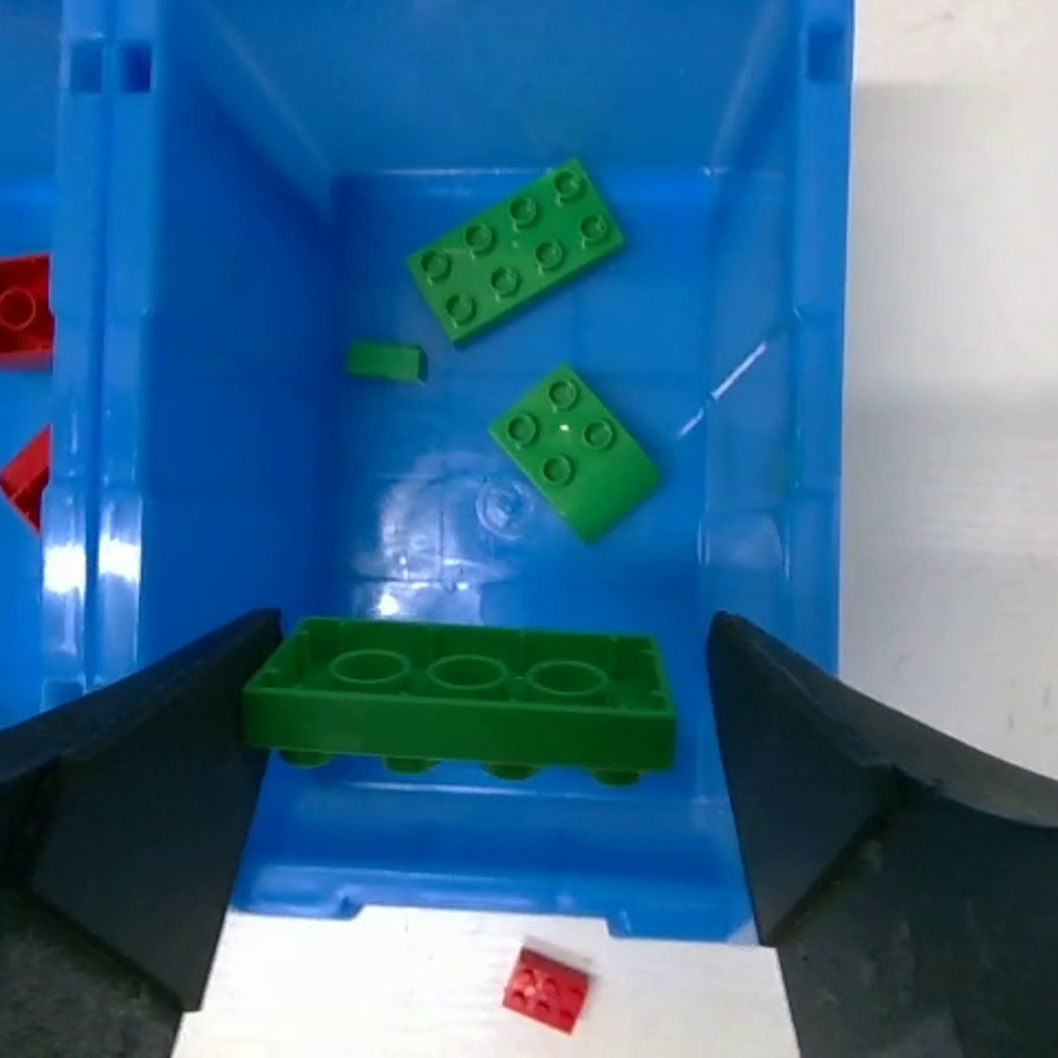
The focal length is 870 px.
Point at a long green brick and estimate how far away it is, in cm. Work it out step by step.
Position in the image: (461, 695)
Opposite edges: (248, 687), (673, 712)
Apparent size = √((673 − 248)² + (712 − 687)²) = 426 px
Real size ≈ 6.0 cm
Distance from the camera = focal length × real size ÷ apparent size = 870 × 6.0 ÷ 426 = 12.3 cm
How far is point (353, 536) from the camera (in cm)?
28.3
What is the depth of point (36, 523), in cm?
26.9
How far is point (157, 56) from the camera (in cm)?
17.8
